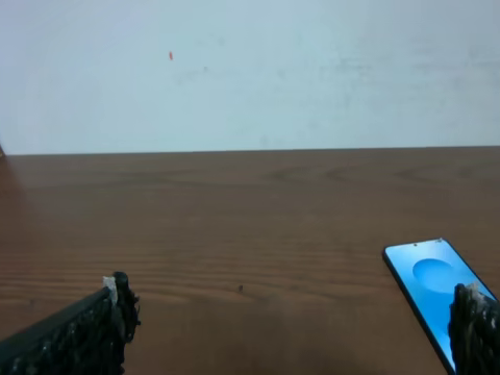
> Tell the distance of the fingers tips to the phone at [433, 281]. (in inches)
~10.5 inches
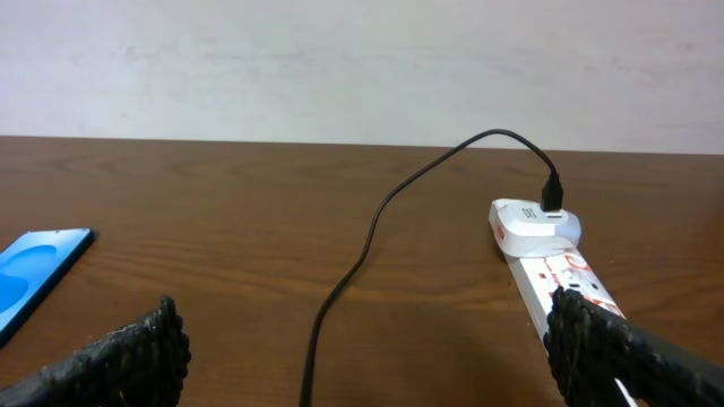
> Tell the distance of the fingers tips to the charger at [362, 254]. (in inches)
~10.8 inches
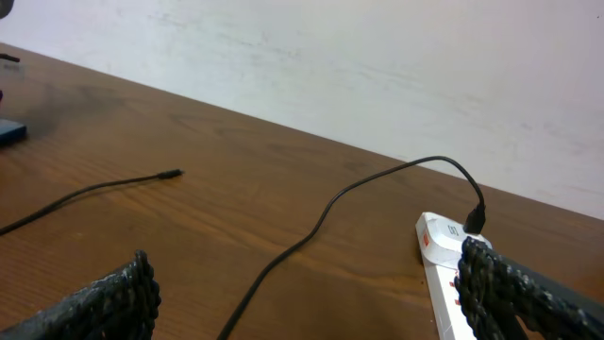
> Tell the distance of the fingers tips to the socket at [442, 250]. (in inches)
~10.9 inches
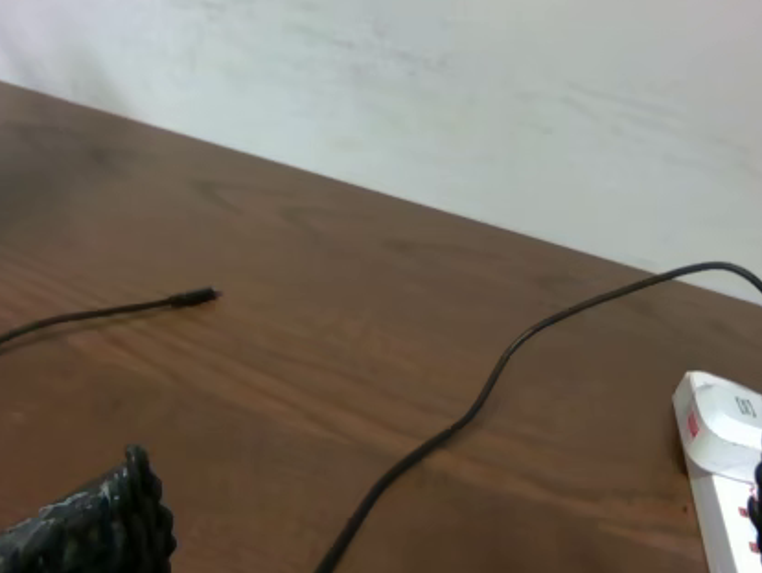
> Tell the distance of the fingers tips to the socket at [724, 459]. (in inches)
~11.1 inches
